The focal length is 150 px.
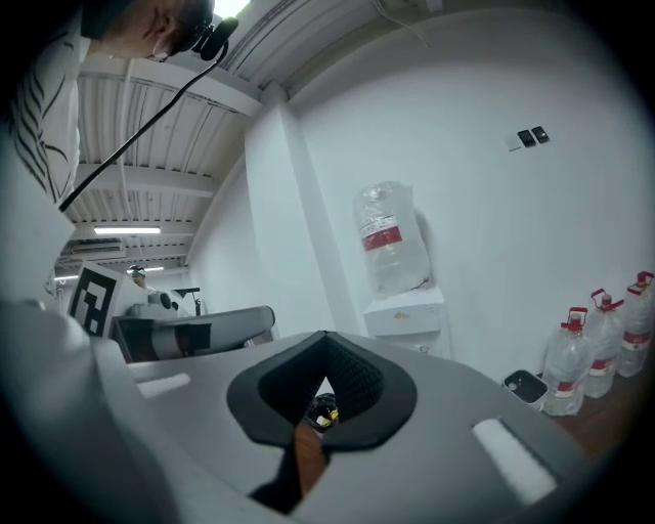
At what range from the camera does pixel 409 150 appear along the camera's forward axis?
68.7cm

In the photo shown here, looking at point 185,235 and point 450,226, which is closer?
point 450,226

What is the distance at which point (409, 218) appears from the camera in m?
0.518

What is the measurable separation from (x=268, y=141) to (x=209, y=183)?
1.706 meters

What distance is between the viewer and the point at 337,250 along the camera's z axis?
97.0 centimetres

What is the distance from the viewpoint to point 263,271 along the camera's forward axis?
1.057 meters

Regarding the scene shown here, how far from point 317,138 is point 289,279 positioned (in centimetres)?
106.1

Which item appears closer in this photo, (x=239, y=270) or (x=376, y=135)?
(x=376, y=135)

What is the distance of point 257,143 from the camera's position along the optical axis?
41.90 inches

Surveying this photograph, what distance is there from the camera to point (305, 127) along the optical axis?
105.7cm

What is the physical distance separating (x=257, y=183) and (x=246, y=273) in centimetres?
107.6

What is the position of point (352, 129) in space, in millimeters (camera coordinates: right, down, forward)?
(161, -877, 853)

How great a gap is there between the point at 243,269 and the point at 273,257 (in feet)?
3.370

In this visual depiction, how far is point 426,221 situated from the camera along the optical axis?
0.683 m

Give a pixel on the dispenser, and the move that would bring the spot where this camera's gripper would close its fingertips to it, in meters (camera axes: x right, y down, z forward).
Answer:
(406, 313), offset (0.272, 0.130, 0.369)

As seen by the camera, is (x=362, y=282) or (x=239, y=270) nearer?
(x=362, y=282)

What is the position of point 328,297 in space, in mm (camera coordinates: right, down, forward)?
(-3, 194, 783)

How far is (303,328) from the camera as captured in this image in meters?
0.875
